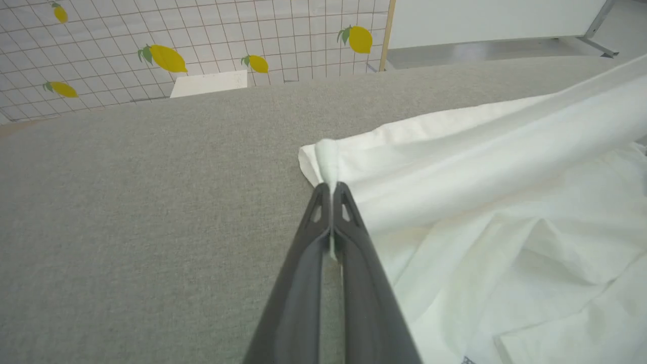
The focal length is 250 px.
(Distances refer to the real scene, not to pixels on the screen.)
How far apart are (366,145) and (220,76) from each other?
0.720 meters

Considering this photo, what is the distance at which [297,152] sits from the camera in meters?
0.253

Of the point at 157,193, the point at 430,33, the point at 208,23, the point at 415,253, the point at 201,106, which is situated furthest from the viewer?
the point at 430,33

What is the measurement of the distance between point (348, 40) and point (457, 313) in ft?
2.723

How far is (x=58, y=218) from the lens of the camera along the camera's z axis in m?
0.212

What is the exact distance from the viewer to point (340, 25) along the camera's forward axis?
2.482ft

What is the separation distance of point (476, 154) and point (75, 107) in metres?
1.113

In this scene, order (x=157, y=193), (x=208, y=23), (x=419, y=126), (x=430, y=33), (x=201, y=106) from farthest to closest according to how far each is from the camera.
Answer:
(x=430, y=33) > (x=208, y=23) > (x=201, y=106) > (x=419, y=126) > (x=157, y=193)

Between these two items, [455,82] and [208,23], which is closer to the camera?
[455,82]

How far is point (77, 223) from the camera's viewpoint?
0.680ft

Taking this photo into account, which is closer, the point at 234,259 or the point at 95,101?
the point at 234,259

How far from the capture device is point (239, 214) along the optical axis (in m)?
0.209

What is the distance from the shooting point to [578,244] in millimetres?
187

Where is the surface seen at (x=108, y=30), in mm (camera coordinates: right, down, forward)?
(-577, -388, 643)

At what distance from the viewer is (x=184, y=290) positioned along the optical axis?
171 mm

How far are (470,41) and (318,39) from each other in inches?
29.92

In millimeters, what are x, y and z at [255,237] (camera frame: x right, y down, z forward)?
(-53, 51, 195)

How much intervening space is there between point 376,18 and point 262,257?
32.39 inches

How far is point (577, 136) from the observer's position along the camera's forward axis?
0.163 meters

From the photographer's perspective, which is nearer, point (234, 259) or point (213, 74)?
point (234, 259)

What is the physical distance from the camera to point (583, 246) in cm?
18.7

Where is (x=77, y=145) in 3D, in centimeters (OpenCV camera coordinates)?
(-28.4, -3.2, 27.6)
